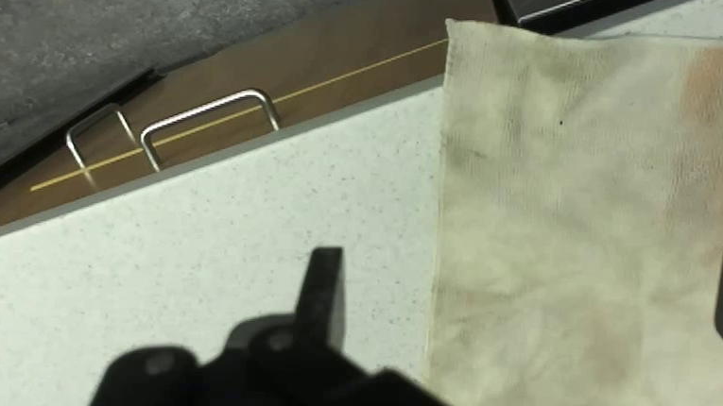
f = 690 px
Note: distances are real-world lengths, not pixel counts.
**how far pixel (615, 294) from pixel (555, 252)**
Around 1.8 inches

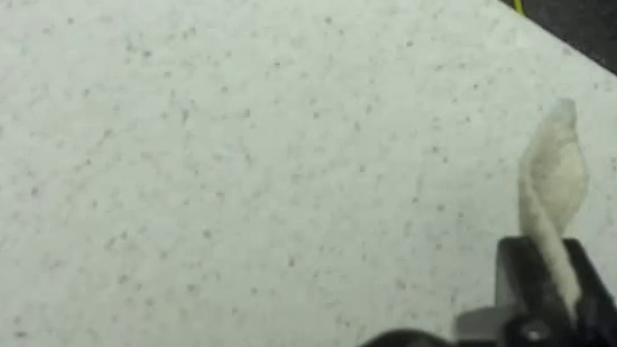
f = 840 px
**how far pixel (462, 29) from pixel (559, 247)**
Around 4.1 inches

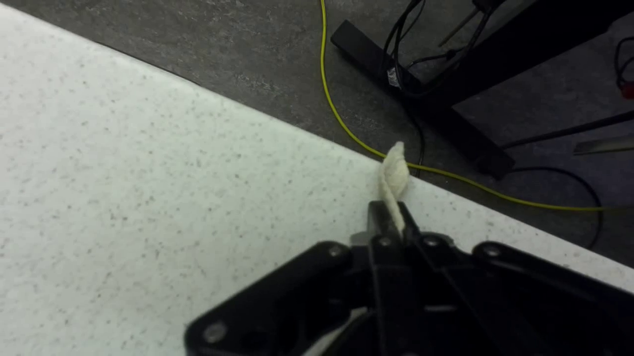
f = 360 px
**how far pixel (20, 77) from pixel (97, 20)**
Around 41.6 inches

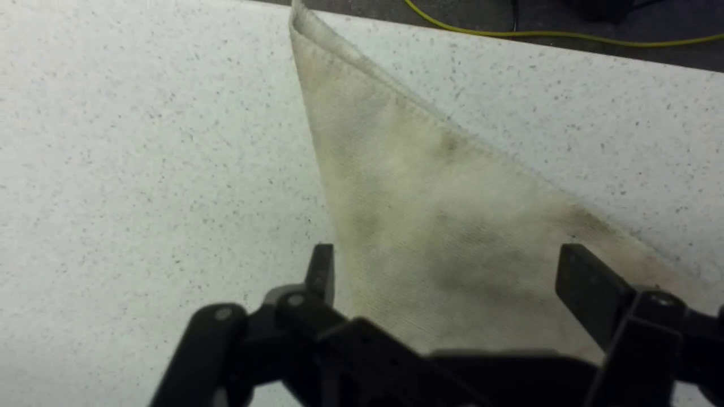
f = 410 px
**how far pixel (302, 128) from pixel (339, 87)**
Around 1.4 inches

